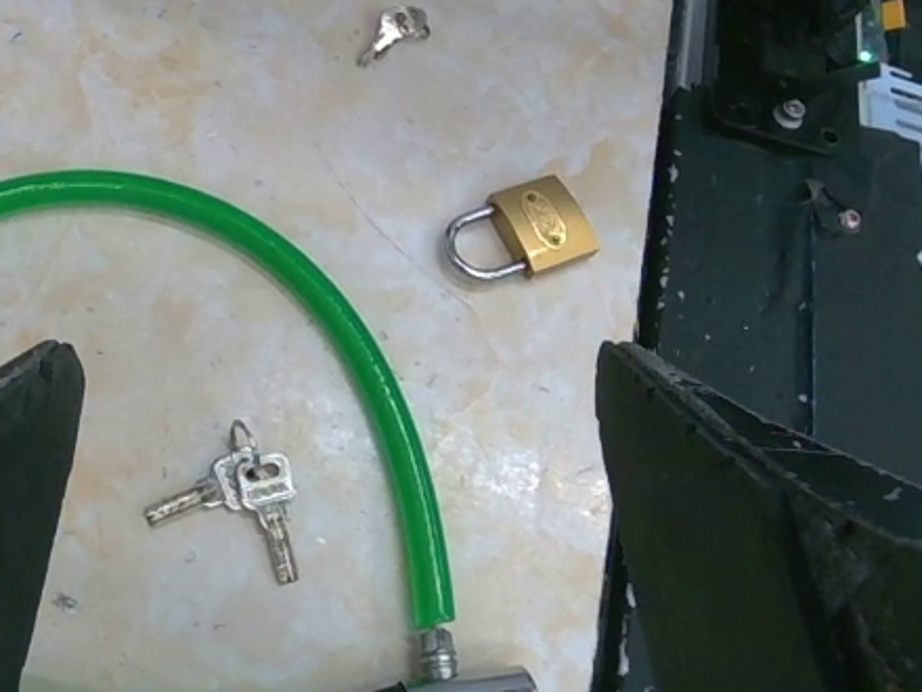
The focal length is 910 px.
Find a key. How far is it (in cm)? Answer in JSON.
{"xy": [265, 474], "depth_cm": 29.9}
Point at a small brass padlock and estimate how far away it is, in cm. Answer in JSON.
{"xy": [535, 217], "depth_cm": 35.3}
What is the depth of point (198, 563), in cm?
28.6
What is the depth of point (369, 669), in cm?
27.8
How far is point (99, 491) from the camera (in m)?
0.292
